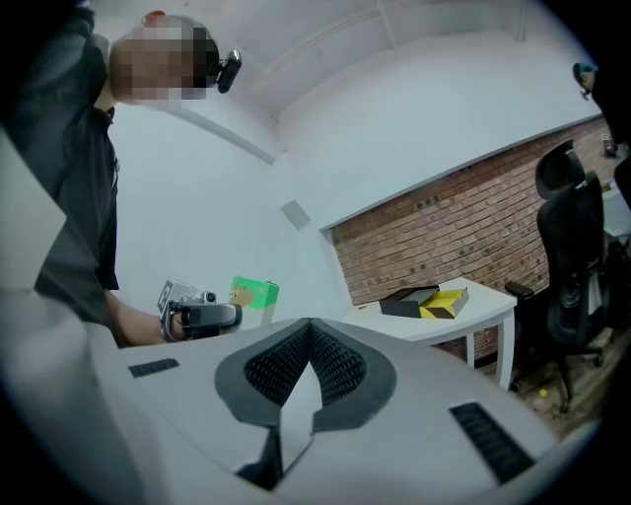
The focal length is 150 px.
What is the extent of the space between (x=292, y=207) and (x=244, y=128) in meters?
0.838

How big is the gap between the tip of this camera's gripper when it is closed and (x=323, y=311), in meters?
0.986

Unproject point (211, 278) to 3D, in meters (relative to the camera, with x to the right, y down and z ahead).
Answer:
(-0.442, 0.130, 0.562)

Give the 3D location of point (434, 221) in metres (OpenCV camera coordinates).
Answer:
(0.844, -0.190, 0.869)

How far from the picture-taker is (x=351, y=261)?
1186 millimetres

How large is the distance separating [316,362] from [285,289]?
2.716 feet

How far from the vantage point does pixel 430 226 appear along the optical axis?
883mm

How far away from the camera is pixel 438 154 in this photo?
28.72 inches

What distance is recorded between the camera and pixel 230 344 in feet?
0.212

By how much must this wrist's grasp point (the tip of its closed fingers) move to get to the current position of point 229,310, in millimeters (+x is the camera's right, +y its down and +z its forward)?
(-97, 23, 54)

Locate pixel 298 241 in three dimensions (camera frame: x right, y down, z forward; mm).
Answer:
(-124, -58, 1161)

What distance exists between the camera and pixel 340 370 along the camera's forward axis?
72 millimetres

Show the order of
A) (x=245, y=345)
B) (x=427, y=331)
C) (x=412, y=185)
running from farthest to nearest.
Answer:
(x=412, y=185), (x=427, y=331), (x=245, y=345)

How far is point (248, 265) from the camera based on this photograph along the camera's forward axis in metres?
0.741

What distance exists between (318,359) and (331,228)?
48.89 inches

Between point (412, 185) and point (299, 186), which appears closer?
point (412, 185)

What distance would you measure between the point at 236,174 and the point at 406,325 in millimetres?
1274

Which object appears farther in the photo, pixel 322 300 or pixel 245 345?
pixel 322 300

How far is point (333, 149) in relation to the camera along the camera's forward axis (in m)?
1.130

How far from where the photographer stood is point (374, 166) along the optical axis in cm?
96.2

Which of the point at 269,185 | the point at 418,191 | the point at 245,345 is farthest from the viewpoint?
the point at 269,185

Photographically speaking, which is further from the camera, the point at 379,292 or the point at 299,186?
the point at 299,186

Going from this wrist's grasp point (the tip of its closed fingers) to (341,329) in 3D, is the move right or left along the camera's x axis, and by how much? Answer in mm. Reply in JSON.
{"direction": "right", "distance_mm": 25}

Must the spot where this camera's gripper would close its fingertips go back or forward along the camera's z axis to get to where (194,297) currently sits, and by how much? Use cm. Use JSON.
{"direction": "forward", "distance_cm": 10.4}

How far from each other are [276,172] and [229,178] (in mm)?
503

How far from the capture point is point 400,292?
0.761 m

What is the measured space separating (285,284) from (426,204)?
112.3cm
